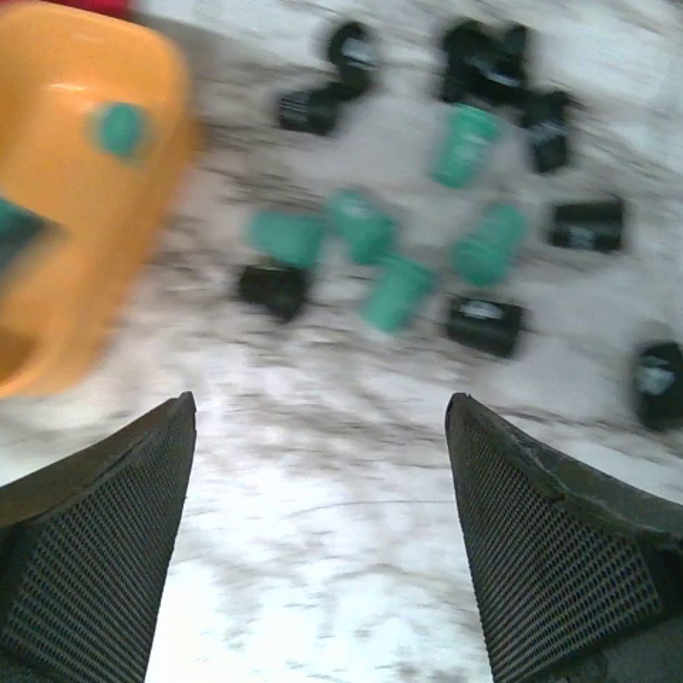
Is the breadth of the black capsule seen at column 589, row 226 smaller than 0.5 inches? No
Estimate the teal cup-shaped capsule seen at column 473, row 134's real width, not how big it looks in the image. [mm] Best guess: 29 millimeters.
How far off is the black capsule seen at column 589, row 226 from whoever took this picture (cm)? It's roughly 30.8 centimeters from the lens.
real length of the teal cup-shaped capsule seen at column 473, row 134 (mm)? 46 millimeters.
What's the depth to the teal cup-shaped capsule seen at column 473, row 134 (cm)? 32.9 centimeters.
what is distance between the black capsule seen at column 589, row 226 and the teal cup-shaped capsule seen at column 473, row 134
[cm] Approximately 8.6 centimeters.
